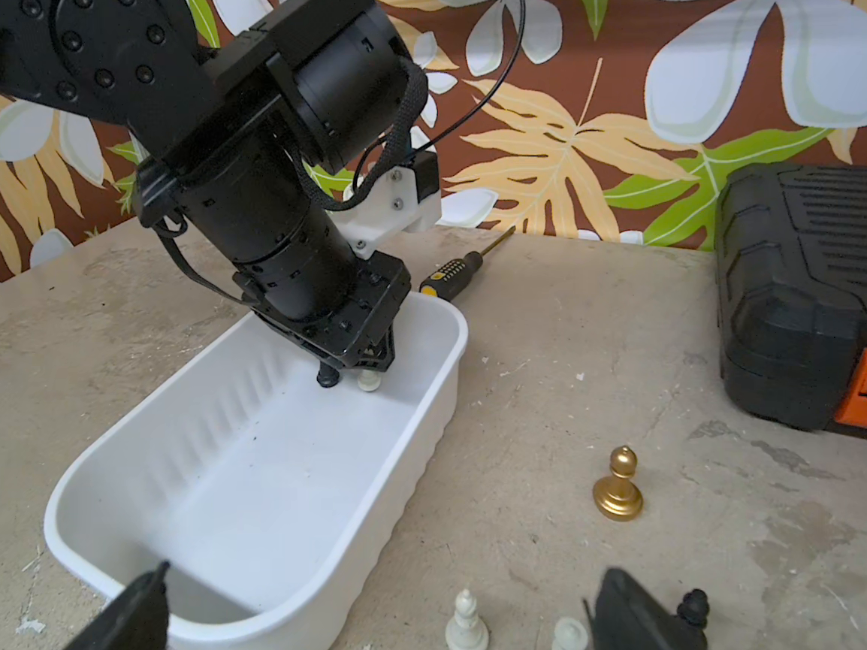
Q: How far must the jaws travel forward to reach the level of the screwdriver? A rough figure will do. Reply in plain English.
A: Roughly 38 centimeters ahead of the tips.
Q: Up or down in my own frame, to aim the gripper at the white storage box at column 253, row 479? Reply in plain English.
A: It's down.
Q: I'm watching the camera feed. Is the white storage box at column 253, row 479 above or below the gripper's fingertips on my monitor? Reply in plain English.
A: The white storage box at column 253, row 479 appears above the gripper's fingertips in the camera image.
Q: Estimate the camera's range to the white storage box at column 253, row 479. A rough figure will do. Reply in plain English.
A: Approximately 33 centimeters.
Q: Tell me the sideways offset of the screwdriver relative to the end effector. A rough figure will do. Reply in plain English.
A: About 7 centimeters to the right, I think.
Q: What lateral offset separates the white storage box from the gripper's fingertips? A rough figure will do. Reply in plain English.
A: 8 centimeters to the left, approximately.
